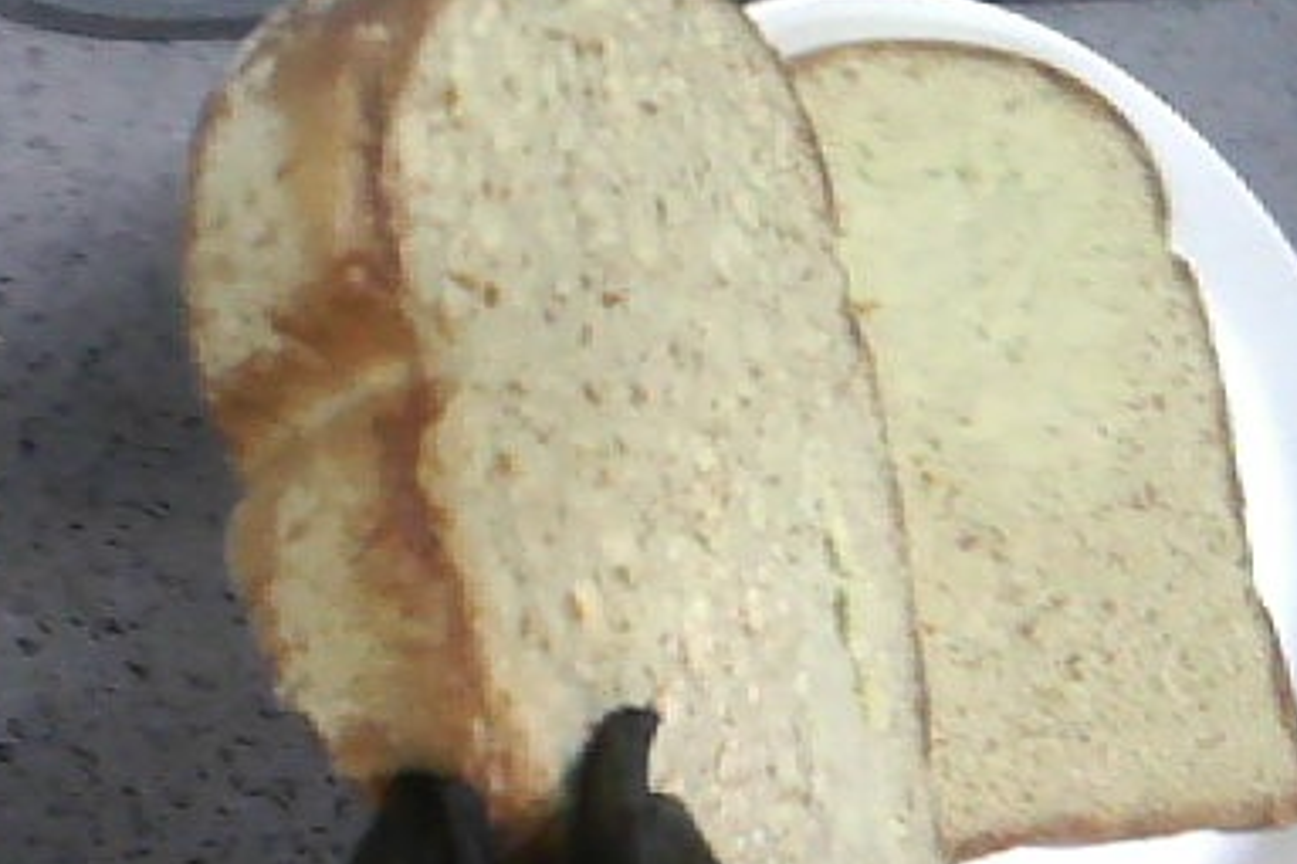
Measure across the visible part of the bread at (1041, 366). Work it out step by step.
True size ≈ 13.9 cm
Endpoints: (980, 52), (1134, 836)
Size in the image = √((1134 - 980)² + (836 - 52)²) = 799 px
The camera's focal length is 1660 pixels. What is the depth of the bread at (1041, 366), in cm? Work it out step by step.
Depth = focal length × true size / size in the image = 1660 × 13.9 / 799 = 28.9 cm
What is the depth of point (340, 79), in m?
0.12
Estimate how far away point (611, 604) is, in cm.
12.8
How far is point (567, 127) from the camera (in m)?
0.13
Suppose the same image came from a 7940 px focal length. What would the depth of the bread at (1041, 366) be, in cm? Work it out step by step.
Depth = focal length × true size / size in the image = 7940 × 13.9 / 799 = 138.1 cm
